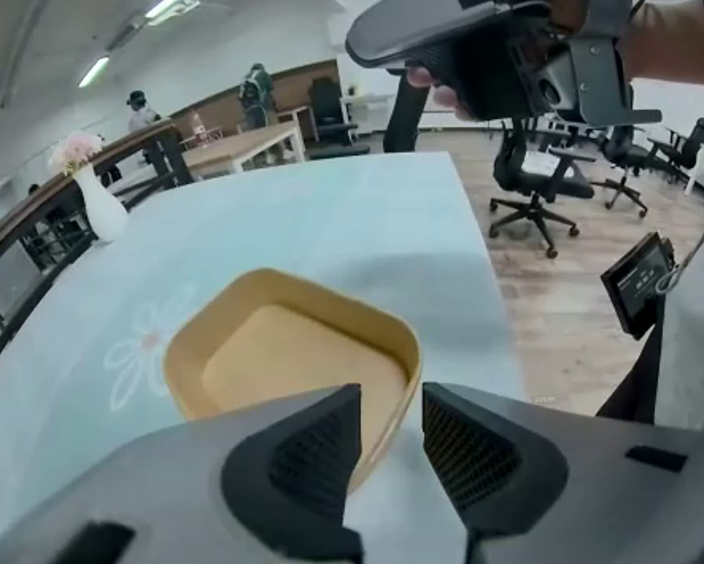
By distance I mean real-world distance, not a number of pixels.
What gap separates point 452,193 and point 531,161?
1347 millimetres

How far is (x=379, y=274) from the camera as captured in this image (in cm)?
24.1

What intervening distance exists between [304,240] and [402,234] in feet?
0.413

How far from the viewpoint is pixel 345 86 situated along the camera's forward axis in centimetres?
331.9

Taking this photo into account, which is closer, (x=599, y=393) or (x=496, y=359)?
(x=496, y=359)

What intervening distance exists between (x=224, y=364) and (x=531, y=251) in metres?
1.588

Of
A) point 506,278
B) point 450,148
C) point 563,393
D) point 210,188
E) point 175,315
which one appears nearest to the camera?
point 175,315

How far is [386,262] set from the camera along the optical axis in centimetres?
25.1

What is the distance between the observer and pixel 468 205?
0.999ft

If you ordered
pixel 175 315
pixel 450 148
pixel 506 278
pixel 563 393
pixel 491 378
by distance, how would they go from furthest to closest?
pixel 450 148
pixel 506 278
pixel 563 393
pixel 175 315
pixel 491 378

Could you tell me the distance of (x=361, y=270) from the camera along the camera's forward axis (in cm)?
24.9

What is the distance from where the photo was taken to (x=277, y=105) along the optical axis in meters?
3.729

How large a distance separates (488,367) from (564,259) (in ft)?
5.006

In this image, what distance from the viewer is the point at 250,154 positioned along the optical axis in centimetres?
117.2

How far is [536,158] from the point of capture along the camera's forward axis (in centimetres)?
113.2

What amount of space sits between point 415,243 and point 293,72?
15.700 feet

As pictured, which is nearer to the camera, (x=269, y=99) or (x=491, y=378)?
(x=491, y=378)

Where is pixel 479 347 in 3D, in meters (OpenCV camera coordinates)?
(0.095, 0.051, 0.163)

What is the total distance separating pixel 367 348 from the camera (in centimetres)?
18.3

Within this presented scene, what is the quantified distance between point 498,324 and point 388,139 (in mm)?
1284

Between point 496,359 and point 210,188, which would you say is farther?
point 210,188

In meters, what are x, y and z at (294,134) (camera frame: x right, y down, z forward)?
(-0.431, -1.037, 1.536)

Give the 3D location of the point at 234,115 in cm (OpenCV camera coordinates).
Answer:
(-242.0, -322.2, 399.2)
